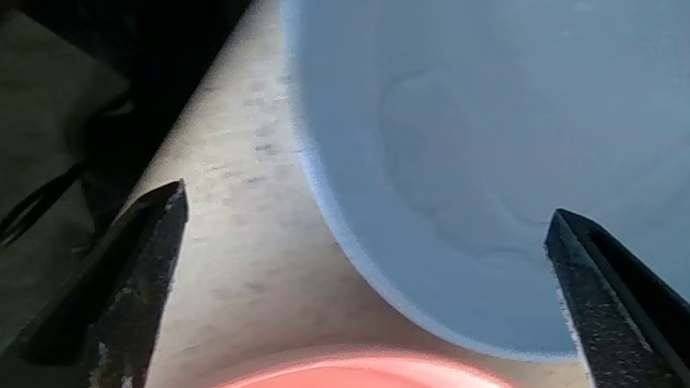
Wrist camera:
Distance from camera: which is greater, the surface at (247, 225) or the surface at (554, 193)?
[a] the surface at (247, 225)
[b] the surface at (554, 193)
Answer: [b]
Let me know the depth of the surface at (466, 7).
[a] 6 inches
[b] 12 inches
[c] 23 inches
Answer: [a]
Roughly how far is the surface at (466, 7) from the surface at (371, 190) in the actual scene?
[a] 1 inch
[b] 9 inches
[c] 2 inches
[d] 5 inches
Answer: [c]
